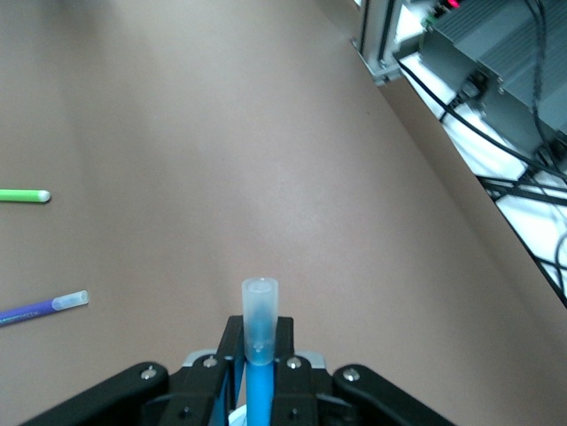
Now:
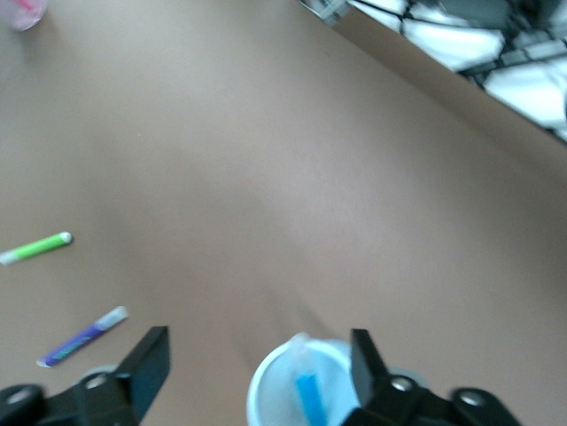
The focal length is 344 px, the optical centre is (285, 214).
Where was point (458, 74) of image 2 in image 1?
[478, 180]
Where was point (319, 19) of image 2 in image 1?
[370, 74]
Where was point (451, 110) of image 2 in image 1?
[463, 212]
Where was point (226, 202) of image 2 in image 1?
[226, 221]
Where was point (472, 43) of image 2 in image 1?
[499, 158]
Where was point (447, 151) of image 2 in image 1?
[449, 249]
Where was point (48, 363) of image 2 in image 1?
out of view
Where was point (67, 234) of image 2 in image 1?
[46, 193]
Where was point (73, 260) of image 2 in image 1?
[44, 222]
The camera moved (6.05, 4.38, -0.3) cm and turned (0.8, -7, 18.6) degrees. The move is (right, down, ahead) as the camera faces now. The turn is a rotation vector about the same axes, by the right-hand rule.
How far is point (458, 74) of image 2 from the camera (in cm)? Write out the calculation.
Same point in image 1: (478, 180)
Lens distortion: small
Without the rotation = (478, 180) rotated by (-0.8, 7, -18.6) degrees = (514, 111)
Disparity in x = 514 − 458 = 56 px
Pixels from centre = 514 − 285 = 229 px
Depth = (focal length × move right − pixels from centre × move ahead) ÷ disparity = (344 × 6.05 − 229 × (-0.3)) ÷ 56 = (2081.2 − (-68.7)) ÷ 56 = 2149.9 ÷ 56 = 38.4 cm
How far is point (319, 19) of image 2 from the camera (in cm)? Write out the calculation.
Same point in image 1: (370, 74)
Lens distortion: small
Without the rotation = (370, 74) rotated by (-0.8, 7, -18.6) degrees = (364, 48)
Disparity in x = 364 − 319 = 45 px
Pixels from centre = 364 − 285 = 79 px
Depth = (focal length × move right − pixels from centre × move ahead) ÷ disparity = (344 × 6.05 − 79 × (-0.3)) ÷ 45 = (2081.2 − (-23.7)) ÷ 45 = 2104.9 ÷ 45 = 46.8 cm
